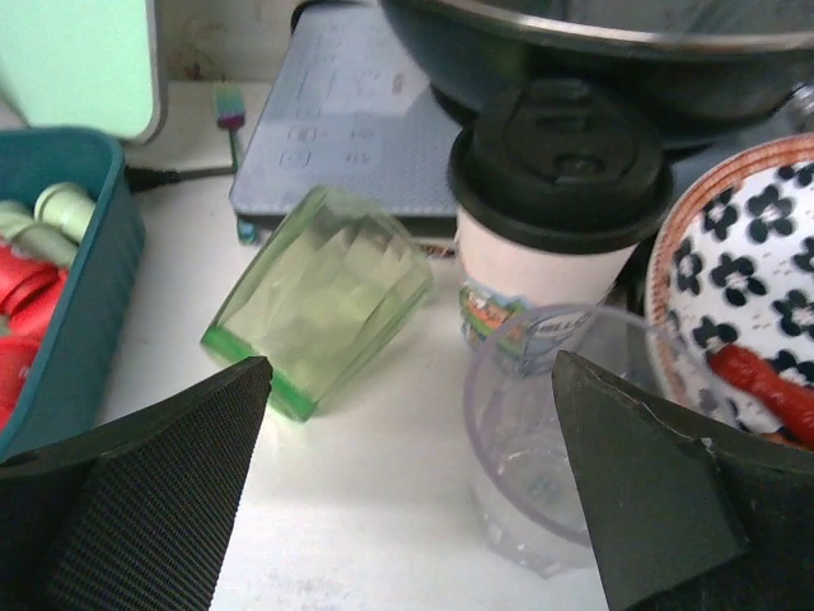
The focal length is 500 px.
Taking x to grow rightward, would the offset dx = x_centre - x_object for the coffee cup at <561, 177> be negative or positive?
A. positive B. negative
B.
Suppose a robot drags the coffee cup a little to the right. Relative to the image, is that away from the centre or toward the centre?
A. toward the centre B. away from the centre
B.
After a pan to centre the teal storage basket at <64, 391> that stops halfway, on which side of centre does the teal storage basket at <64, 391> remain, left or right?
A. right B. left
B.
The teal storage basket at <64, 391> never gets reached by a sideways scan starting at the image centre if the scan goes which way, right or left?
A. left B. right
B.
